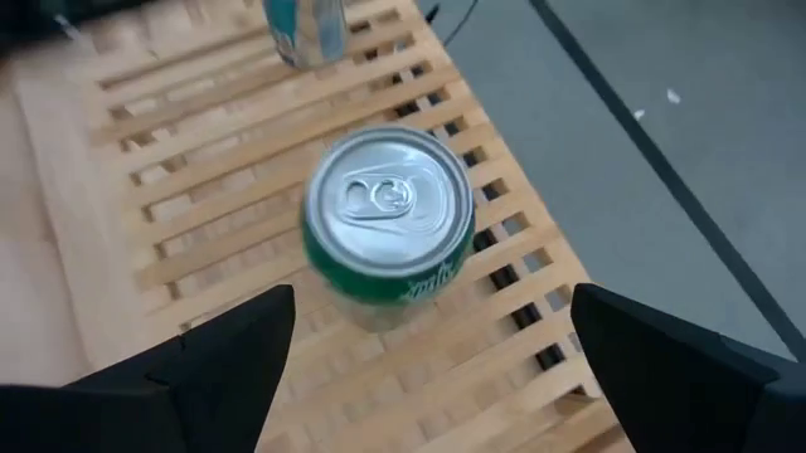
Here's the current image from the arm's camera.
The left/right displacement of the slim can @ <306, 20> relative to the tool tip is 69 mm to the left.
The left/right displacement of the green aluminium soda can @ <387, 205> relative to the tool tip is 15 mm to the left.
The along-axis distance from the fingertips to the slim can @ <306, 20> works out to 189 mm.
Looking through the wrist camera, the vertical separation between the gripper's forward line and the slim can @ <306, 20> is 88 mm up.
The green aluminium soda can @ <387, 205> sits 136 mm from the camera.
